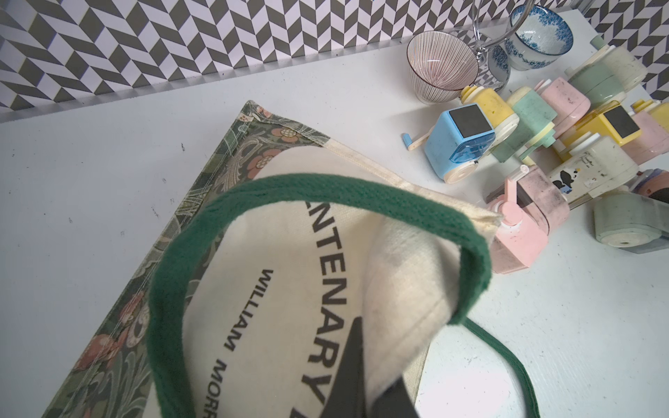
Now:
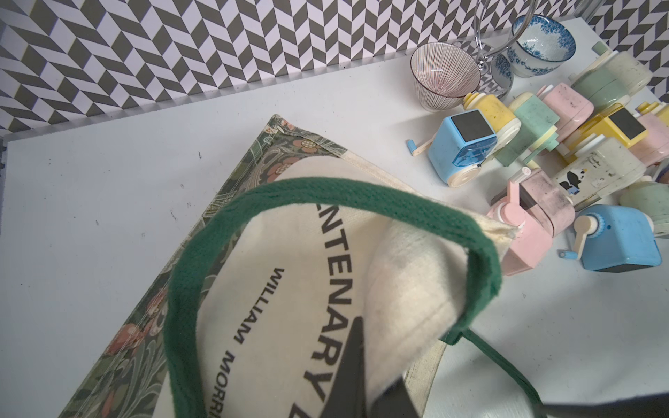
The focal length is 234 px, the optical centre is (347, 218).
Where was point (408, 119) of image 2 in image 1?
[403, 111]
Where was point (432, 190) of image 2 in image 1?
[428, 186]
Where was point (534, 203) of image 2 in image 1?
[530, 201]
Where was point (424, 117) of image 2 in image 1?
[420, 110]
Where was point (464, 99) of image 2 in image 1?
[462, 92]
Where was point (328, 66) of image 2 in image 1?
[320, 53]
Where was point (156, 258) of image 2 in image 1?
[136, 259]
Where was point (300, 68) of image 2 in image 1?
[290, 54]
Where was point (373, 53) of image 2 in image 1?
[367, 41]
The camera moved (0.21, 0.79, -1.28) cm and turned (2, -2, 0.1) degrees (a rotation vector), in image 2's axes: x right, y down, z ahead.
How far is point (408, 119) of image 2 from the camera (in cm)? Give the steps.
Same point in image 1: (403, 111)
Lens distortion: small
Without the rotation = (403, 111) rotated by (-2, 2, -0.1) degrees = (411, 120)
Shift in x = 411 − 408 = 3 px, too small to triangulate
Depth by eye ≈ 44.6 cm
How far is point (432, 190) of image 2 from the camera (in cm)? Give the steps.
Same point in image 1: (428, 186)
Lens distortion: small
Without the rotation = (428, 186) rotated by (-2, 2, -0.1) degrees = (437, 194)
Shift in x = 437 − 432 = 5 px, too small to triangulate
Depth by eye ≈ 38.3 cm
